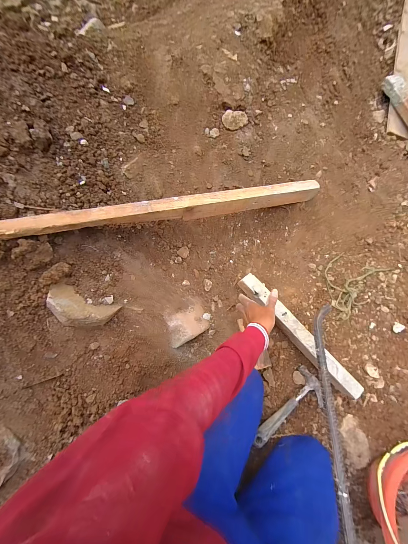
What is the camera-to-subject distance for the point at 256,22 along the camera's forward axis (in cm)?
69.2

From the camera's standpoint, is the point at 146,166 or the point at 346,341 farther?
the point at 346,341

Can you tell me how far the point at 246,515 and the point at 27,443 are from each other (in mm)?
498

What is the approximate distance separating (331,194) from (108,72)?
2.543 feet

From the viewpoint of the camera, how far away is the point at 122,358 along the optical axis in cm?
55.4

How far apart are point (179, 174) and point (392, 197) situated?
836mm

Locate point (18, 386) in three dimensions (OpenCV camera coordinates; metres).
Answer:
(-0.420, 0.260, 0.500)

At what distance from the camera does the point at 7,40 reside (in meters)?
0.518

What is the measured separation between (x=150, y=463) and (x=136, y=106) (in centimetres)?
77.8

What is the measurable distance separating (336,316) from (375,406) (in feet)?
0.885

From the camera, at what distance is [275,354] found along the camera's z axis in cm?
65.2

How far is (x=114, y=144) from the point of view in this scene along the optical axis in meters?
0.568

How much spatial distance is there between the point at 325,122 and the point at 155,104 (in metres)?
0.581

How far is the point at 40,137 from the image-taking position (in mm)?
493

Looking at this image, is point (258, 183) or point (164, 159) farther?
point (258, 183)

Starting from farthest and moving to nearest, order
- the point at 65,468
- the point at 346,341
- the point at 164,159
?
the point at 346,341 → the point at 164,159 → the point at 65,468

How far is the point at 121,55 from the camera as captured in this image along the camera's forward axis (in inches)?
24.90

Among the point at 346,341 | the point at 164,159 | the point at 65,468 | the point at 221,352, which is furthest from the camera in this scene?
the point at 346,341

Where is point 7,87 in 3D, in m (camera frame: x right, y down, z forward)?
(-0.429, -0.403, 0.481)

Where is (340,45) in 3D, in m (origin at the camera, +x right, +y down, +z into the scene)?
(0.535, -0.889, 0.863)

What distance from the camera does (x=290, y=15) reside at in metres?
0.768

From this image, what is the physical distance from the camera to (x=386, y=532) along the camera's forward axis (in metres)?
0.406

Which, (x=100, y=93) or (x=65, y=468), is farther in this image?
(x=100, y=93)
